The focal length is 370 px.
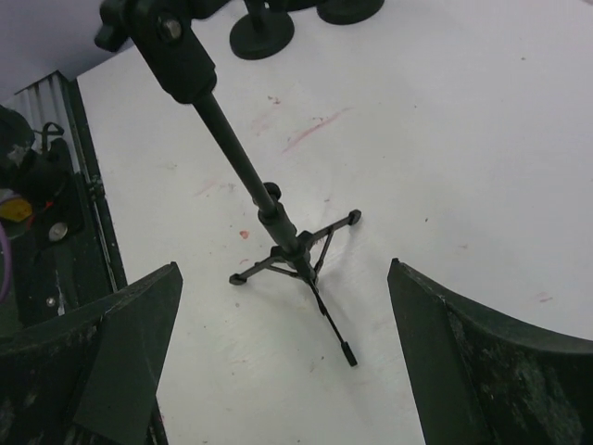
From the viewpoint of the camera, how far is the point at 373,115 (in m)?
0.478

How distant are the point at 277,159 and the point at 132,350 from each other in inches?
15.55

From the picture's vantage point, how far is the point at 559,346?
6.3 cm

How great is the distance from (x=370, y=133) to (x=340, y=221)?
14.4 cm

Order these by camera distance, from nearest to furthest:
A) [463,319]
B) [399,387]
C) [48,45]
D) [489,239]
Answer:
[463,319] < [399,387] < [489,239] < [48,45]

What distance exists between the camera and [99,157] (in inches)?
22.16

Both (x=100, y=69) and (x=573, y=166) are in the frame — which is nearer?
(x=573, y=166)

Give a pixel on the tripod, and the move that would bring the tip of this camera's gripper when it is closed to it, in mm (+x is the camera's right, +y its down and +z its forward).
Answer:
(278, 227), offset (-8, -17, 109)

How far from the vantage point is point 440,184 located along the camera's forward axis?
413 millimetres

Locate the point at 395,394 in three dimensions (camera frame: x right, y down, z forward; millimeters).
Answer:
(88, 156, 332)

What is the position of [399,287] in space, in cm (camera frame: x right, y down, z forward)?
(3.7, 2.3, 13.4)

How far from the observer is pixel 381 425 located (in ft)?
1.061

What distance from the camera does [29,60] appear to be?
25.95 inches

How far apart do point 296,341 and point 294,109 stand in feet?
1.034

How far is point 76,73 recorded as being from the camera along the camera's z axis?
709 millimetres

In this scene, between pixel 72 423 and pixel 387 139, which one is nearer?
pixel 72 423

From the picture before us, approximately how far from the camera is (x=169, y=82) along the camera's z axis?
0.139m

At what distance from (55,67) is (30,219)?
0.338m
